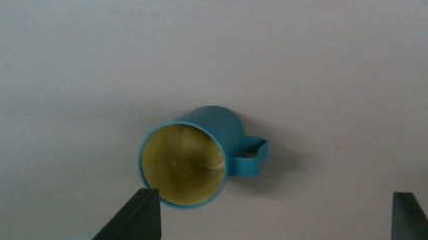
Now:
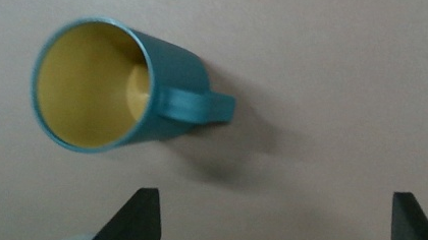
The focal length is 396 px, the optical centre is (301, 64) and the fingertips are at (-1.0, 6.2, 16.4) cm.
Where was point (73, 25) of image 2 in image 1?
[158, 128]
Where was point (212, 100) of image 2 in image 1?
[260, 157]
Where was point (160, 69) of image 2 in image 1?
[224, 145]
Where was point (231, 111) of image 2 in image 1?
[267, 151]
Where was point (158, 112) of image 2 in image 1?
[230, 174]
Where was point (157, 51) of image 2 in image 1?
[217, 131]
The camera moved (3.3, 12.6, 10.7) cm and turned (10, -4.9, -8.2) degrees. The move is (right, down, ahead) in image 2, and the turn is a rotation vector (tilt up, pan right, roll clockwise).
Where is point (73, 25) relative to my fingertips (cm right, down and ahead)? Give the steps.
In image 1: (158, 128)
Lens distortion: small
With the camera's turn undone = (158, 128) rotated by (-10, 4.9, 8.2) degrees = (178, 179)
Disparity in y = 179 − 25 = 154 px
Pixels from centre = 179 − 64 = 115 px
Depth = (focal length × move down − pixels from centre × move ahead) / disparity = (396 × 12.6 − 115 × 10.7) / 154 = (4989.6 − 1230.5) / 154 = 3759.1 / 154 = 24.4 cm
Right of the camera ≈ -14.2 cm
Down from the camera ≈ -2.4 cm
Offset = (right, down, depth) − fingertips = (-14.2, -2.4, 24.4) − (-1.0, 6.2, 16.4) = (-13.2, -8.6, 8.0) cm
Is that point where the fingertips would close? no
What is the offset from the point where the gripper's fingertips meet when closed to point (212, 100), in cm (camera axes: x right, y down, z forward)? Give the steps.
In image 1: (260, 157)
Lens distortion: small
With the camera's turn undone = (260, 157) rotated by (-10, 4.9, 8.2) degrees = (274, 228)
Disparity in y = 228 − 100 = 128 px
Pixels from centre = 228 − 64 = 164 px
Depth = (focal length × move down − pixels from centre × move ahead) / disparity = (396 × 12.6 − 164 × 10.7) / 128 = (4989.6 − 1754.8) / 128 = 3234.8 / 128 = 25.3 cm
Right of the camera = (x − centre x) × depth / focal length = (212 − 301) × 25.3 / 396 = -5.7 cm
Down from the camera = (y − centre y) × depth / focal length = (100 − 64) × 25.3 / 396 = 2.3 cm
Offset = (right, down, depth) − fingertips = (-5.7, 2.3, 25.3) − (-1.0, 6.2, 16.4) = (-4.7, -3.9, 8.9) cm
Is that point where the fingertips would close? no
